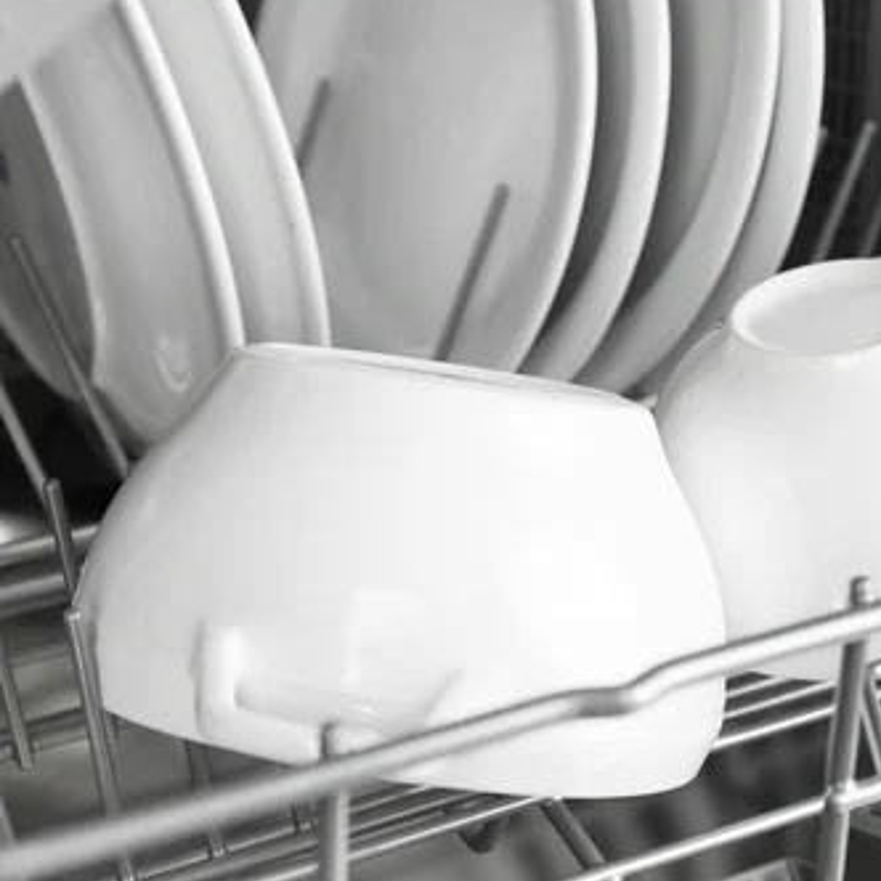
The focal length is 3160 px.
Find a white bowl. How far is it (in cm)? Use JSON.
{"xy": [407, 569], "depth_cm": 73.4}
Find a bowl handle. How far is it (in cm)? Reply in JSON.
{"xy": [266, 707], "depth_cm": 72.8}
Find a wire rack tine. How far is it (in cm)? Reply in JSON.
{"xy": [96, 733], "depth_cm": 79.7}
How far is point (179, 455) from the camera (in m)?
0.764
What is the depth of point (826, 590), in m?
0.810
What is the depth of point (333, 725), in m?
0.711
